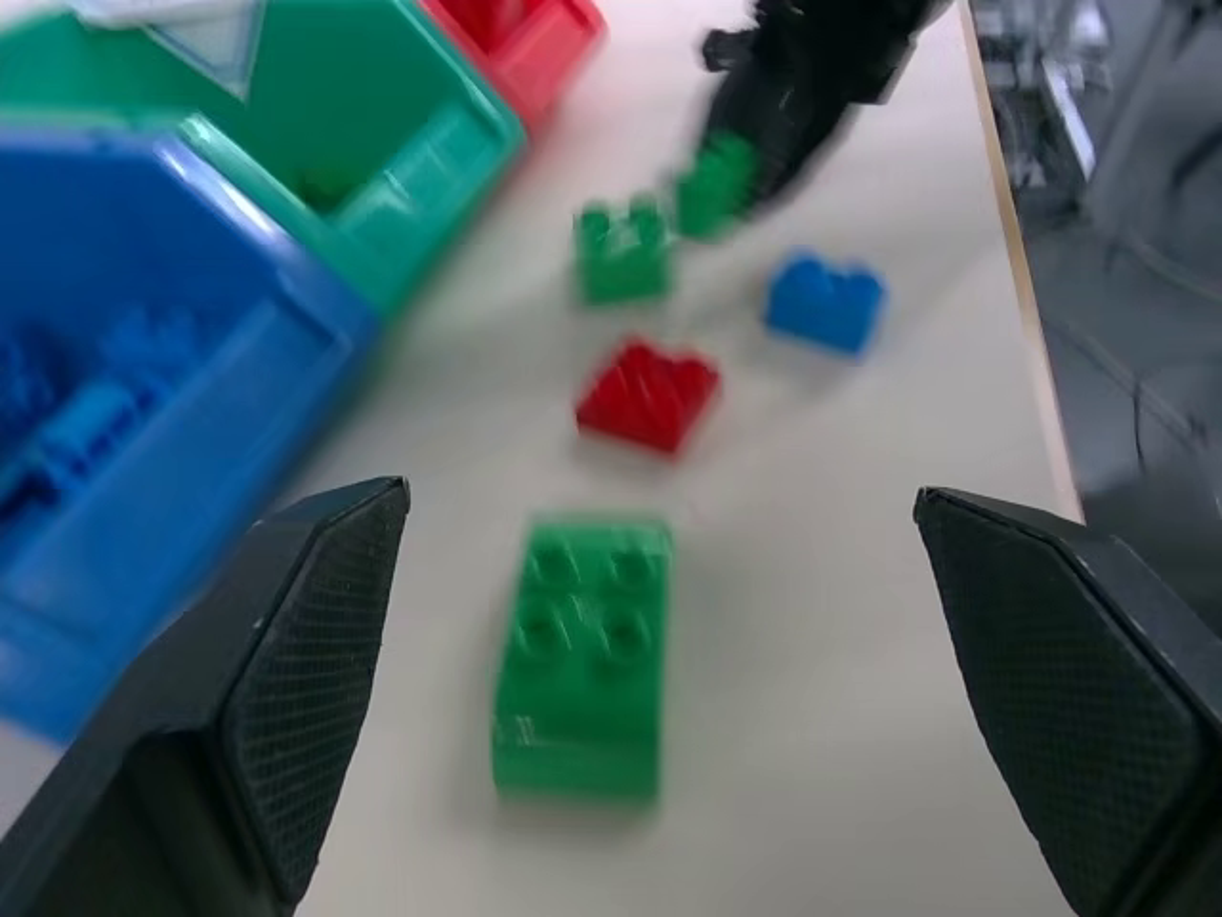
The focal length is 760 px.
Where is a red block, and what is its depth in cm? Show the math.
Position in the image: (646, 400)
Opposite edges: (593, 378), (703, 410)
Size in pixels = sqrt((703 - 593)**2 + (410 - 378)**2) = 115 px
True size ~ 3.2 cm
Distance from the camera = focal length * true size / size in pixels = 760 * 3.2 / 115 = 21.1 cm
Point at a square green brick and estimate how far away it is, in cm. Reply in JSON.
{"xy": [579, 688], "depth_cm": 14.7}
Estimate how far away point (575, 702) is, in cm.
14.6
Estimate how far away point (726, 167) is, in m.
0.226
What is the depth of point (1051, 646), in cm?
7.3
